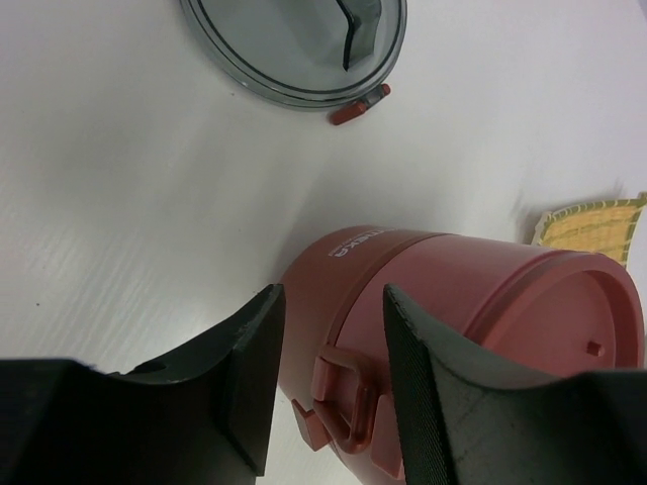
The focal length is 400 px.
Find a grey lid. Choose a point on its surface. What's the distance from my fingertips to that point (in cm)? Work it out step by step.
Where the fingertips would meet: pixel (331, 294), depth ≈ 14.9 cm
Grey lid: pixel (283, 40), depth ≈ 22.1 cm
Ahead = object depth - fingertip depth = 22.1 - 14.9 = 7.2 cm
Right of the fingertips ≈ -2.6 cm
Down from the fingertips ≈ -13.3 cm
Distance = √(ahead² + right² + down²) = √(7.2² + (-2.6)² + (-13.3)²) = 15.3 cm
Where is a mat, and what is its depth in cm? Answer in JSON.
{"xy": [591, 227], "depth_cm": 45.6}
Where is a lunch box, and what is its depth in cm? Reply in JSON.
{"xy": [475, 293], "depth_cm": 14.6}
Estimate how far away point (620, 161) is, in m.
0.49
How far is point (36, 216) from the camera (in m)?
0.20
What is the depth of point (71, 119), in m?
0.20
